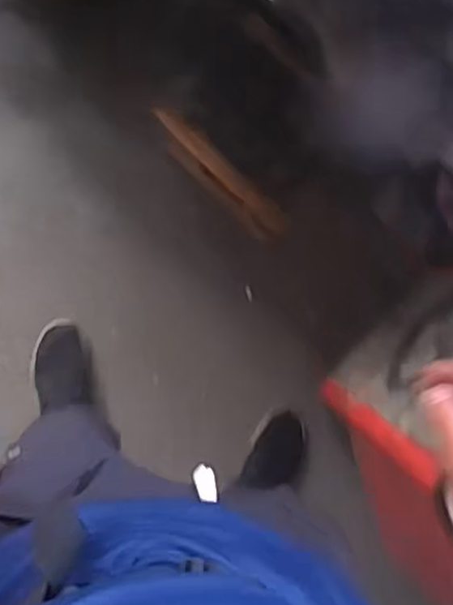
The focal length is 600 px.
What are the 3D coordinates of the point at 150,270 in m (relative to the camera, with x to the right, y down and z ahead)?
(-0.175, -0.078, 1.426)

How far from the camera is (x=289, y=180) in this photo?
3.797 feet

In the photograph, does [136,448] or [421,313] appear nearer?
[421,313]

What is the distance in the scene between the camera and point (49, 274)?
1.44 meters

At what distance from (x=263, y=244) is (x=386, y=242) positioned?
0.928 ft

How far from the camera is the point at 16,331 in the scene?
1.43 m

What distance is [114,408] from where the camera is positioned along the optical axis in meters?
1.40

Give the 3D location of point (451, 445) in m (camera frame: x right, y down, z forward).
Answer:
(0.160, 0.100, 0.434)

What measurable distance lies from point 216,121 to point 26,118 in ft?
1.77

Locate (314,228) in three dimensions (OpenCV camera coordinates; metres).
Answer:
(0.206, -0.173, 1.382)

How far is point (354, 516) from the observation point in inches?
50.05

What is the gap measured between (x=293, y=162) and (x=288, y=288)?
338mm

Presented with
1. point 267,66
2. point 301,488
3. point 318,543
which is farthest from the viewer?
point 301,488

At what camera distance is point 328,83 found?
3.633 ft

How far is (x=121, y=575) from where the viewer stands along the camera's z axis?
411 millimetres

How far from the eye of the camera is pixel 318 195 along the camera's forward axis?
1.37 metres

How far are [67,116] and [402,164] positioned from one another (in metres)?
0.77

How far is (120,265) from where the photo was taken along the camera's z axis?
143.2 cm

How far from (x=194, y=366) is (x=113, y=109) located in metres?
0.62

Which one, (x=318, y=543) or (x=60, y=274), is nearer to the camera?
(x=318, y=543)

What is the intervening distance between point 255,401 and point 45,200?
2.188 ft

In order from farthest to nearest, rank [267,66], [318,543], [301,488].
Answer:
[301,488] > [267,66] > [318,543]

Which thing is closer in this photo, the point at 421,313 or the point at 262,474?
the point at 421,313
